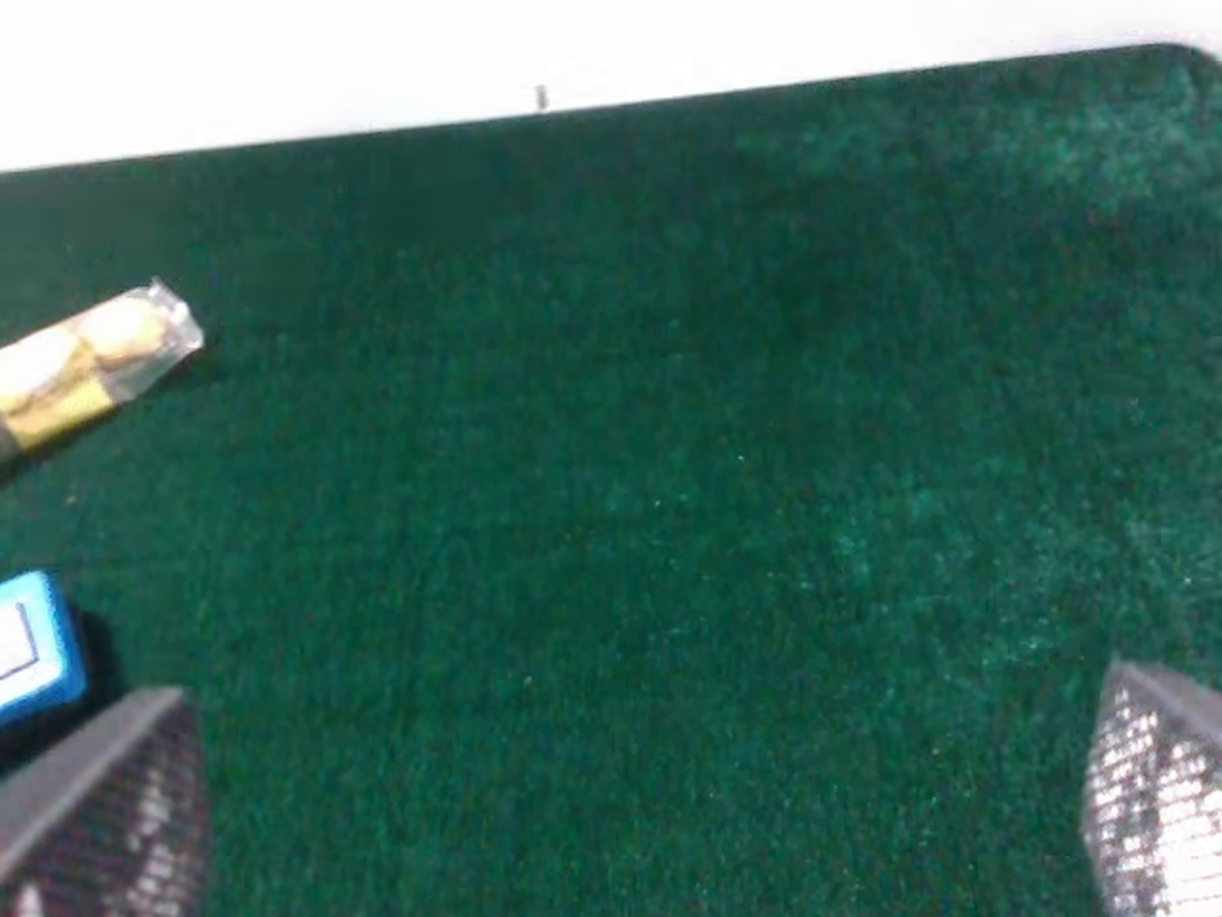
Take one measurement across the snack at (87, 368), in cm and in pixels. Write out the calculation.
Actual size: about 4.8 cm
Edge pixels: (63, 320), (109, 410)
Size in the image = sqrt((109 - 63)^2 + (410 - 320)^2) = 101 px
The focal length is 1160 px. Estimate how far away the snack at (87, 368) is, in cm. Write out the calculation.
Depth = focal length * actual size / size in the image = 1160 * 4.8 / 101 = 55.1 cm
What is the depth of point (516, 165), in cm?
63.4
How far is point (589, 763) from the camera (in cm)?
40.6
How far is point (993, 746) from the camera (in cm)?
39.9
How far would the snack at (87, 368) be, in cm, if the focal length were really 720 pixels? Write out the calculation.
Depth = focal length * actual size / size in the image = 720 * 4.8 / 101 = 34.2 cm
